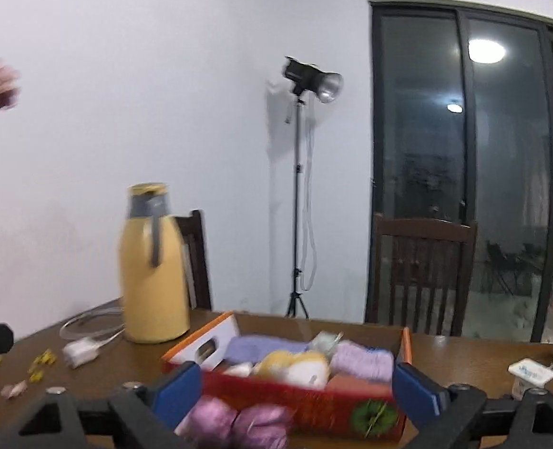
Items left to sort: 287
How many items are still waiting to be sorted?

287 items

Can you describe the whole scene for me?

A brown table holds a red box filled with soft-looking items, a tall yellow jug and a white plug with a cable, with a robot's dark gripper arms reaching in from the bottom. Behind it are wooden chairs, a lamp on a black stand against a white wall, and dark-framed glass doors reflecting the room's lights.

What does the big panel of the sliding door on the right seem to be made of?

Glass

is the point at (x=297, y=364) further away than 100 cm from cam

no

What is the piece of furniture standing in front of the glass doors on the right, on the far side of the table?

Chair

